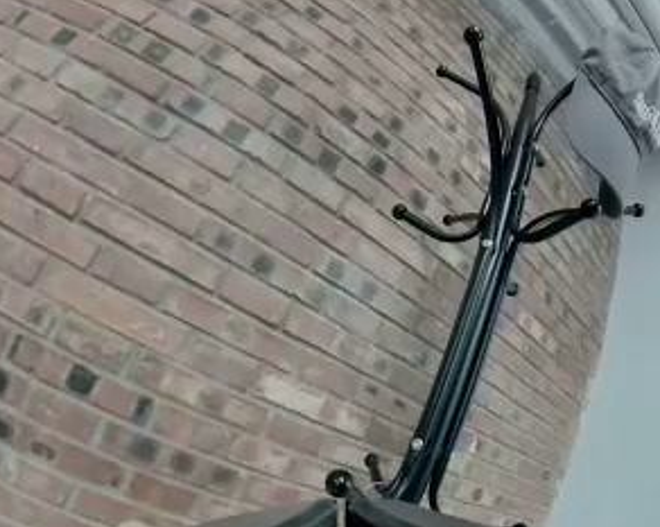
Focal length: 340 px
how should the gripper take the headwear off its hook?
Pinch the brim gently and lift it up clear of the hook before pulling away, so the stand doesn't tip.

Figure out whether pixel (211, 344) or the coat rack at (484, 288) is nearer the camera.
the coat rack at (484, 288)

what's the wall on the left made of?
It's a brick wall in reddish-brown tones with some darker patches.

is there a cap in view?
Yes, there's a grey cap at the upper right.

